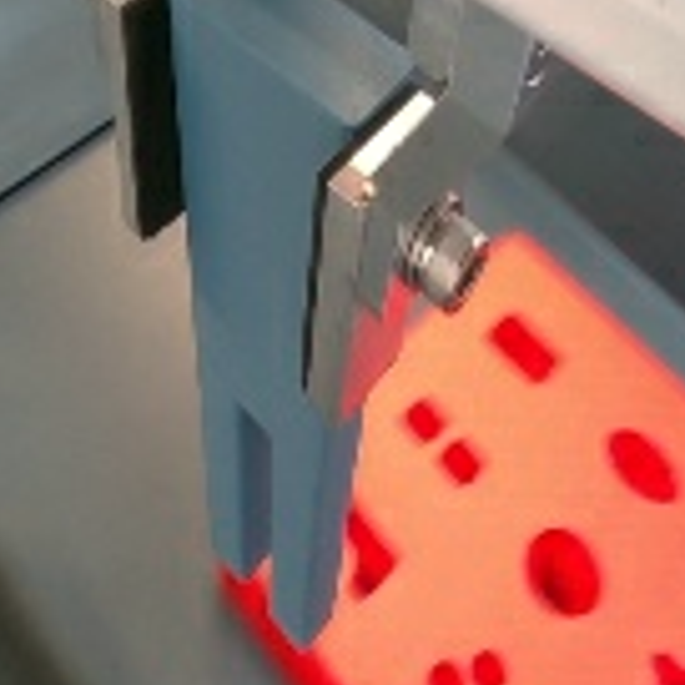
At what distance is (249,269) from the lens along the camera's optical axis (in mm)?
151

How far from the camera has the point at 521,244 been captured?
0.49m

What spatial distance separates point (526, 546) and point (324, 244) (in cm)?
30.3

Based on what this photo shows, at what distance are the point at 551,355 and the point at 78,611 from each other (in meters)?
0.28

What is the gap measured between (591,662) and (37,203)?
0.40m

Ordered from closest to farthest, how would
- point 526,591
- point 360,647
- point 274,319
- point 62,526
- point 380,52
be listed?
point 380,52
point 274,319
point 360,647
point 526,591
point 62,526

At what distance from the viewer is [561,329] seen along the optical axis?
461 mm

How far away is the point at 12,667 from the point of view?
1.204 ft

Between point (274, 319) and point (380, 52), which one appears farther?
point (274, 319)

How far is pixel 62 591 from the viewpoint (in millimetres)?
398

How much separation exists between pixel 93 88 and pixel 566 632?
0.41 m

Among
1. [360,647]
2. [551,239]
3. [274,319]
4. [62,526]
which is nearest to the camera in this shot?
[274,319]

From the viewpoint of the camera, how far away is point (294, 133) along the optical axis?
0.403 feet

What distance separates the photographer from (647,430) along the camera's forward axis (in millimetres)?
436

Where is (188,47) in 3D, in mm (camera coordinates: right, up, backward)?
(-26, 37, -133)

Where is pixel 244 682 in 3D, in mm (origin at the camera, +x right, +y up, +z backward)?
(-50, -130, -391)

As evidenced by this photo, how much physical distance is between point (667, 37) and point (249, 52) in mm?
65

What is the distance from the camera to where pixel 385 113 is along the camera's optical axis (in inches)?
4.47

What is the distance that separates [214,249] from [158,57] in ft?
0.10

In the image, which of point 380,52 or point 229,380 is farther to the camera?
point 229,380

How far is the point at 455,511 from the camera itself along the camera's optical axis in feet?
1.30

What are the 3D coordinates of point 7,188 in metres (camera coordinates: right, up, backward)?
(-0.228, 0.080, -0.517)

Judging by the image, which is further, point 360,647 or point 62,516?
point 62,516
